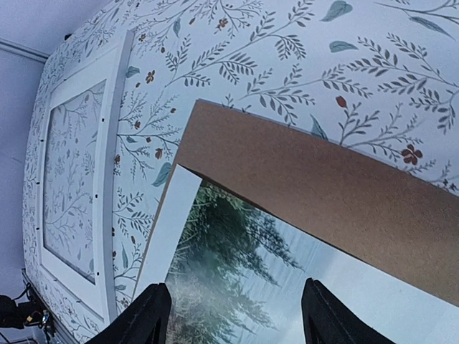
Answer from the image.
> sideways offset the pane near (74,121) vs gripper
Use a full sentence.
Relative to the jaws, the side-to-side position of the pane near (74,121) is 28.3 centimeters to the left.
> Give me the depth of the pane near (74,121). Tell me briefly.
The scene depth at the pane near (74,121) is 37.4 centimeters.
